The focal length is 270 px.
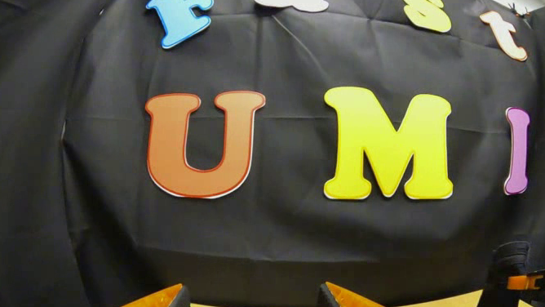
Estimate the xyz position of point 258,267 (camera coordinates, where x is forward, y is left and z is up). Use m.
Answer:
(0.533, 0.030, -0.289)

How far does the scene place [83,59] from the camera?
0.558 m

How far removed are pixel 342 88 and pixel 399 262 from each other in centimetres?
47.9

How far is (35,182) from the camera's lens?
0.443m

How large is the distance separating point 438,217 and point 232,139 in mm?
531

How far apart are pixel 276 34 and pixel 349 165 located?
37.7 cm

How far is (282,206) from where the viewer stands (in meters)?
0.539

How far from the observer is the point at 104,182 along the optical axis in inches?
21.50

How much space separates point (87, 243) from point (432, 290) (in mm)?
960

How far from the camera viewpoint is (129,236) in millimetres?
543

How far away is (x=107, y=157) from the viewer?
548 millimetres

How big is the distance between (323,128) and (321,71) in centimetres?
14.8

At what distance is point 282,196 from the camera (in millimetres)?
540

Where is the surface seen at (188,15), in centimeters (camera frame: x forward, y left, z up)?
(56.1, 20.5, 40.8)

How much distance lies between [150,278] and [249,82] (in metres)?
0.602

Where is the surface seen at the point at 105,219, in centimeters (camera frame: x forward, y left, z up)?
(54.6, 42.5, -17.8)

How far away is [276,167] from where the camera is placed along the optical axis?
21.36 inches

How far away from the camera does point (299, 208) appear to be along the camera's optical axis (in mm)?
538
